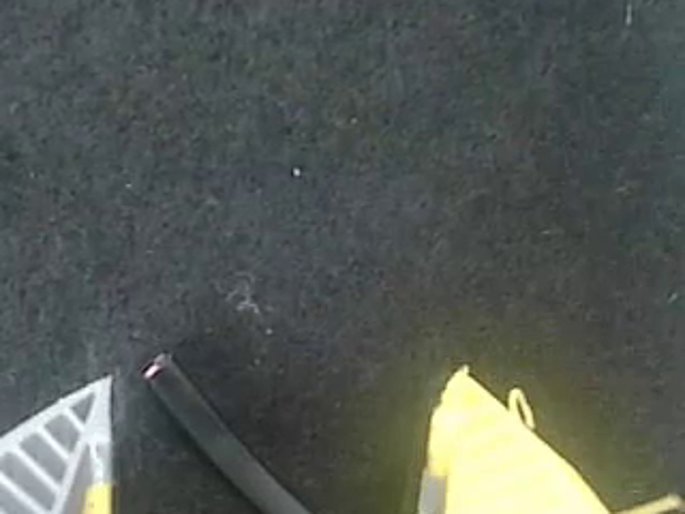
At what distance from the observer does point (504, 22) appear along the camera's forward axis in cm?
14.1

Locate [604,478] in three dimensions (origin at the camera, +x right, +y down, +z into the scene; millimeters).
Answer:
(39, 33, 151)

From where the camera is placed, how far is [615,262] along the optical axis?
148mm

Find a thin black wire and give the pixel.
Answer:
[262,489]

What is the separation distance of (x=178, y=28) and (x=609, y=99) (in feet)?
0.204

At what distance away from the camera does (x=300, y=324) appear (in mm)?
137

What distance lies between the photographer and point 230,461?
13.6 centimetres

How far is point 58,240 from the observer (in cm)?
12.8

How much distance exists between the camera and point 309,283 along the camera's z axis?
0.137 meters

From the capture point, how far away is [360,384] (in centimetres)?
14.0

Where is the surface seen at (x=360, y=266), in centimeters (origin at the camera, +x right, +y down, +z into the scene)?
(0.3, 0.1, 13.9)

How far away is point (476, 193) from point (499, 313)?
0.70 inches

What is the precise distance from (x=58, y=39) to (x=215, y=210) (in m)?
0.031

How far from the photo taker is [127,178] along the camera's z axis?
130mm

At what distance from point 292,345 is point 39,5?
58 mm

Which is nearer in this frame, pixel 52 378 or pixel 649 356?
pixel 52 378
